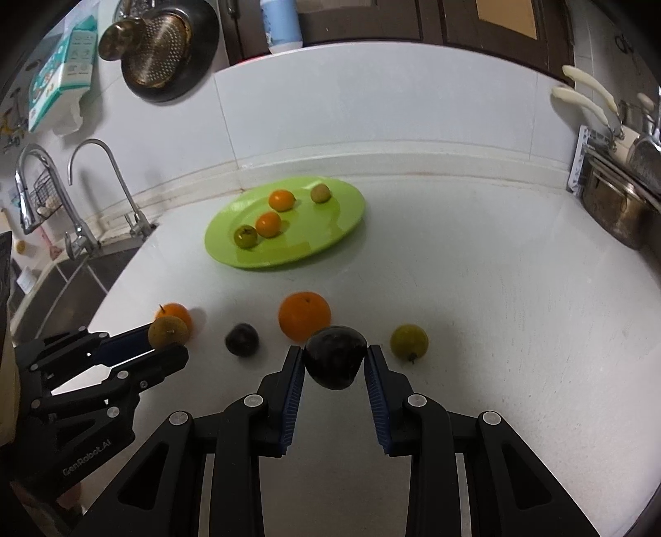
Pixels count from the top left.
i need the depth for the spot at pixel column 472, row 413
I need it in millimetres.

Approximately 142 millimetres.

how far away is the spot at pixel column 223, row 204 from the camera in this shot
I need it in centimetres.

Approximately 42.2 centimetres.

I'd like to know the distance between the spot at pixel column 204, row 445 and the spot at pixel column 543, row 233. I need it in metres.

Approximately 0.416 metres.

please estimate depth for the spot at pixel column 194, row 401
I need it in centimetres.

Approximately 17.0 centimetres.

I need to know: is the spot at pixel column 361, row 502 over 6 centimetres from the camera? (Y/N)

Y.

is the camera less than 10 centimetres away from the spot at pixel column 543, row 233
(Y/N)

N.

